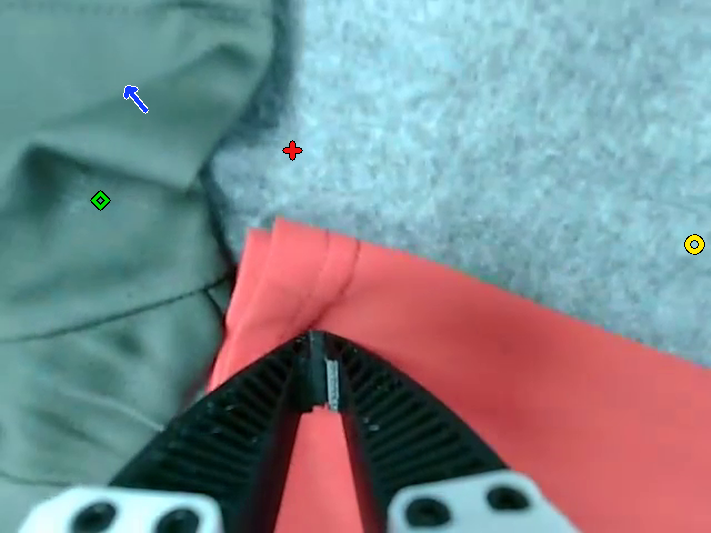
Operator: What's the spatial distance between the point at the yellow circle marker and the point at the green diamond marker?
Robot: 135 millimeters.
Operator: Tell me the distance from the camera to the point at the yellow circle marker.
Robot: 118 millimeters.
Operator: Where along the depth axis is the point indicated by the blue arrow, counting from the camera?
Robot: 102 millimeters.
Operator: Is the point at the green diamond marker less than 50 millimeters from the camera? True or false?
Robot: False.
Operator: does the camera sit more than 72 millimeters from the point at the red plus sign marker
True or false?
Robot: True.
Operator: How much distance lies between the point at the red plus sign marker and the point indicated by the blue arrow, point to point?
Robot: 35 millimeters.
